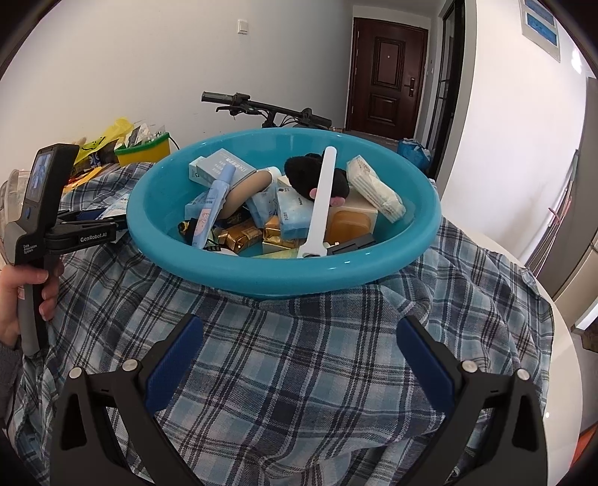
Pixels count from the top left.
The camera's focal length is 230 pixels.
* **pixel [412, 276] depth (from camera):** 21.6cm
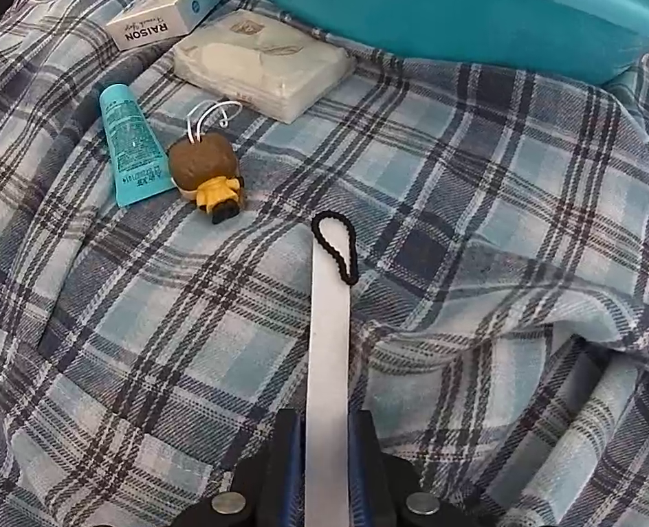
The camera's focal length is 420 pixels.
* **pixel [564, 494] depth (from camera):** 9.5cm
